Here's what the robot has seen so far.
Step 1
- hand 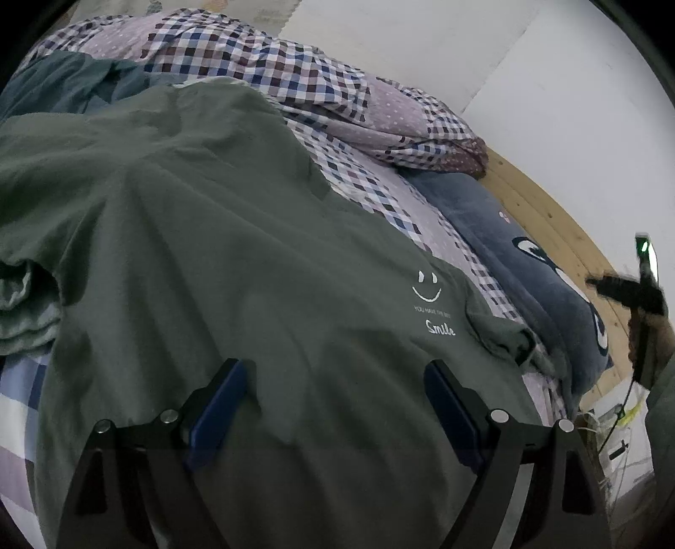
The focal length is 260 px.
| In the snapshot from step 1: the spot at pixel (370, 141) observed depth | 0.69 m |
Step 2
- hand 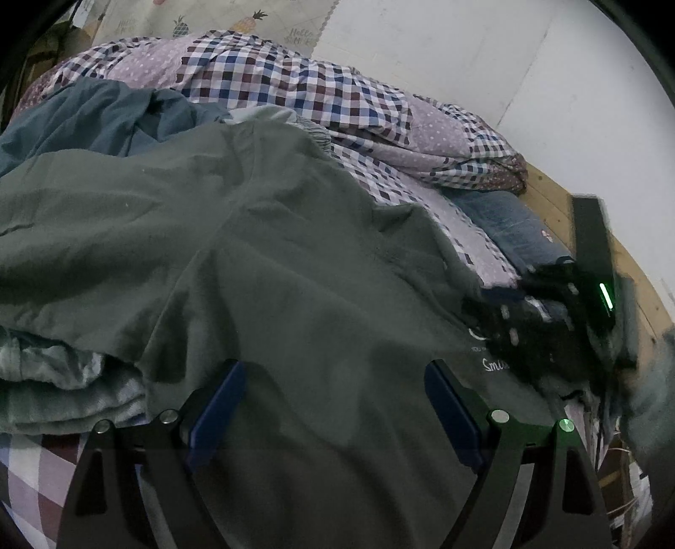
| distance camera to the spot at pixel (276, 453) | 0.10 m |
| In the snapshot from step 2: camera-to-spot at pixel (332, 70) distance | 0.51 m |
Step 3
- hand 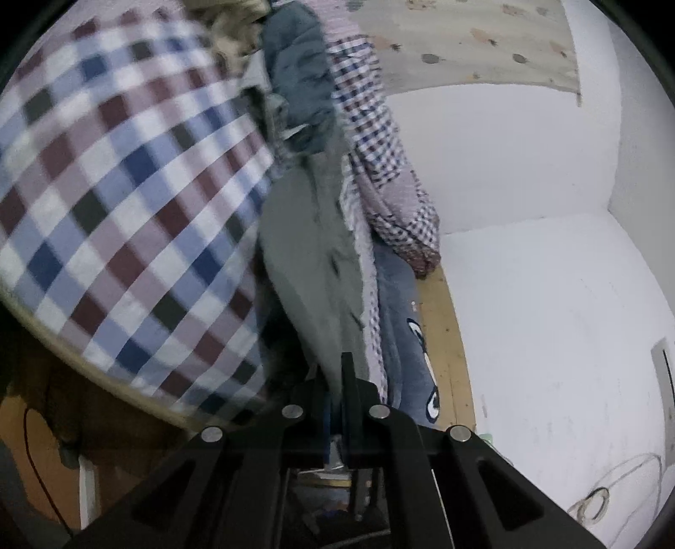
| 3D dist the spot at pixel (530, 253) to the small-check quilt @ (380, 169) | 1.29 m |
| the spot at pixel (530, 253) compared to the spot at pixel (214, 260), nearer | The spot at pixel (214, 260) |
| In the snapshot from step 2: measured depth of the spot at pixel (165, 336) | 0.09 m |
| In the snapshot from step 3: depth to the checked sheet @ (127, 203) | 0.13 m |
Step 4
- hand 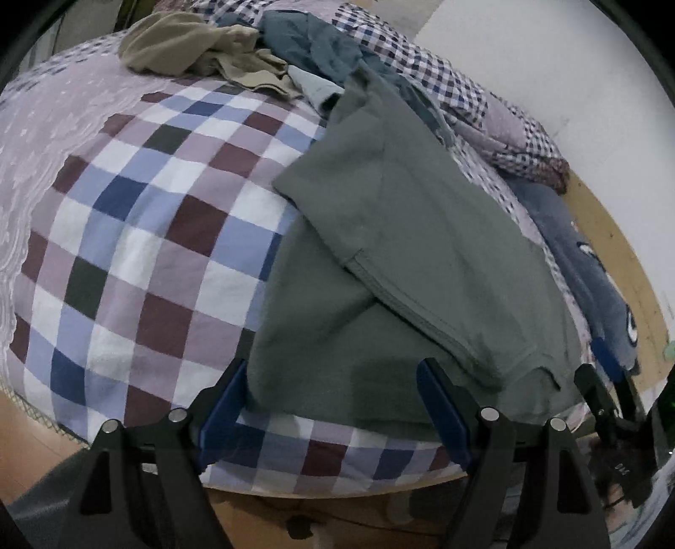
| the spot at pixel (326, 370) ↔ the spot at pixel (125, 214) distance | 0.12 m |
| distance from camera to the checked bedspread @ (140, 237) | 0.09 m |
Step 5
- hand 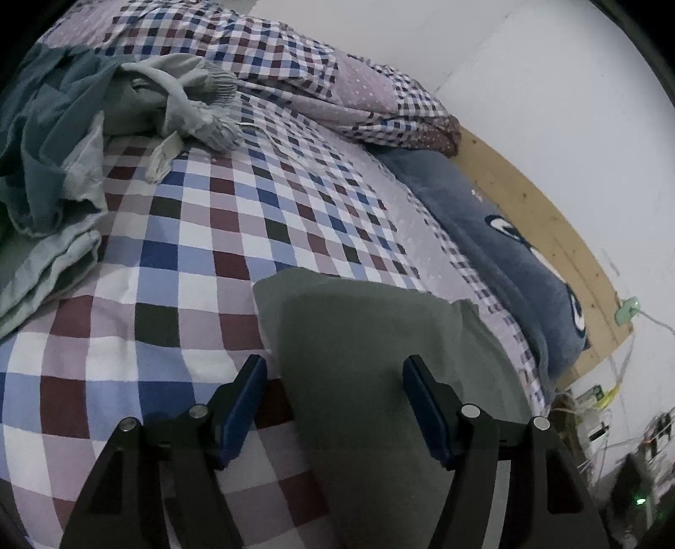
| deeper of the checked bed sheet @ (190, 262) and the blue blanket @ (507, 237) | The blue blanket |
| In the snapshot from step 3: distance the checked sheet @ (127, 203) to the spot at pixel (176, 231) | 0.05 m |
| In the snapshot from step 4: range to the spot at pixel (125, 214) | 0.09 m |
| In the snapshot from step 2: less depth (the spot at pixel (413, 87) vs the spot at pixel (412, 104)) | The spot at pixel (412, 104) |
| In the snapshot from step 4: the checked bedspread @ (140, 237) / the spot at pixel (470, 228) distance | 0.23 m |
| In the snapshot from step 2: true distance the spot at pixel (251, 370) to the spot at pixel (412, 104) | 0.85 m |
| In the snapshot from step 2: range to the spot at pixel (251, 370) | 0.11 m |
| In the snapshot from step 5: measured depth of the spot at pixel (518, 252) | 0.57 m |
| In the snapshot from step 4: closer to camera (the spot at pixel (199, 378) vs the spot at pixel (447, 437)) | The spot at pixel (447, 437) |
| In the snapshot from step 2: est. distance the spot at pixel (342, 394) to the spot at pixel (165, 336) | 0.09 m |
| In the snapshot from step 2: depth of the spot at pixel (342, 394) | 0.13 m |
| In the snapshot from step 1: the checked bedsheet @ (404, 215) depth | 0.48 m |
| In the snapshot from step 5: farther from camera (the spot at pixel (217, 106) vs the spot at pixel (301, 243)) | The spot at pixel (217, 106) |
